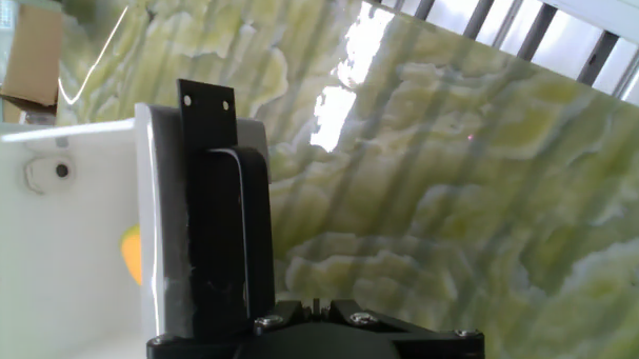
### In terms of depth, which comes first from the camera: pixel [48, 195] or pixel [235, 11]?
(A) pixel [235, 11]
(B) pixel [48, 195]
(B)

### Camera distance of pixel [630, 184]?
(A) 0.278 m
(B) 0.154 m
(A)

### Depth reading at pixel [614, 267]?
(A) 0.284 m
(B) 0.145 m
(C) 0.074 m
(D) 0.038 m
(A)

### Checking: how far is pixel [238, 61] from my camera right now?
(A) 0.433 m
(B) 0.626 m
(A)

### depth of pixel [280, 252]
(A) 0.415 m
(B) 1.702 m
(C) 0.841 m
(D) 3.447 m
(A)

